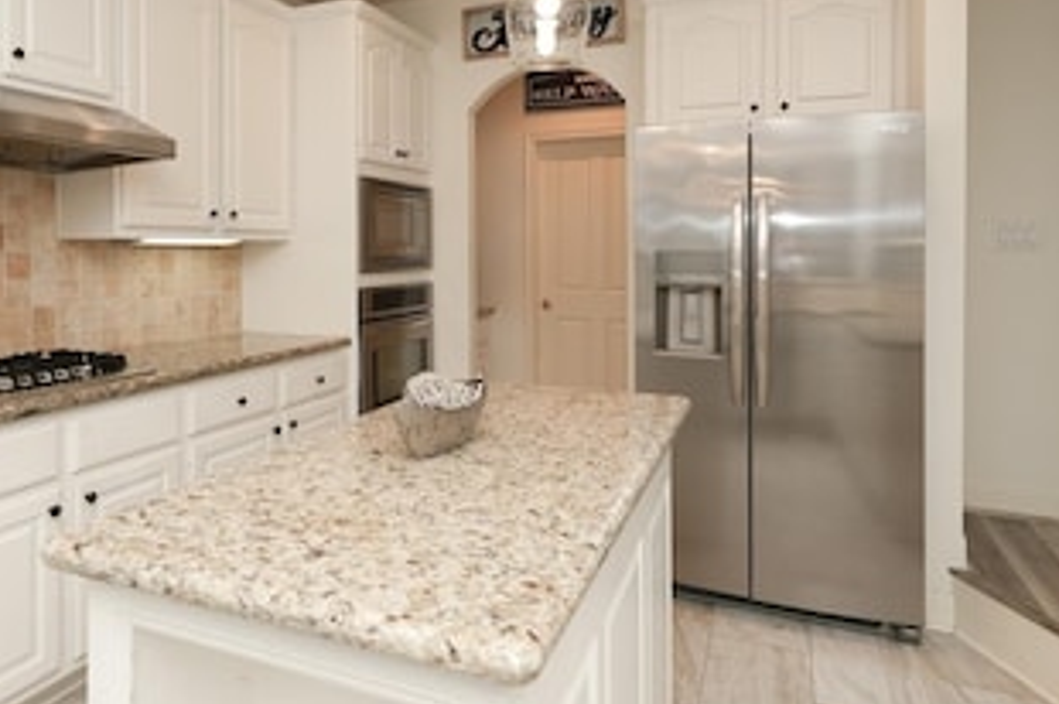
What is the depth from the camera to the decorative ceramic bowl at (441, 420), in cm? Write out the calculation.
Edges: (394, 415), (482, 415)
Actual size across the line of sight: about 16.6 cm
Size in the image = 482 - 394 = 88 px
Focal length: about 760 px
Depth = focal length * actual size / size in the image = 760 * 16.6 / 88 = 143.4 cm
